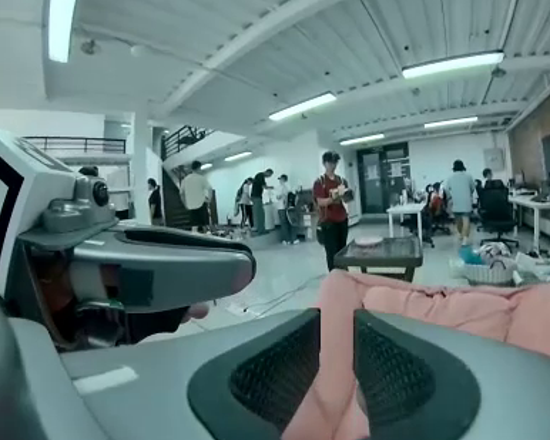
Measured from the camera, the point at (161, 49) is 2.1 m away.
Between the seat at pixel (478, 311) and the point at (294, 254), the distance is 3.9 m.
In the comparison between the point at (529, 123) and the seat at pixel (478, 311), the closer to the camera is the seat at pixel (478, 311).
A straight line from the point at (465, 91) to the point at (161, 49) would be 4.9 m long.
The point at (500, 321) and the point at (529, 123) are 5.1 m apart.
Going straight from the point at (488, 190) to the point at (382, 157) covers 2.6 m.
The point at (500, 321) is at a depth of 0.3 m.
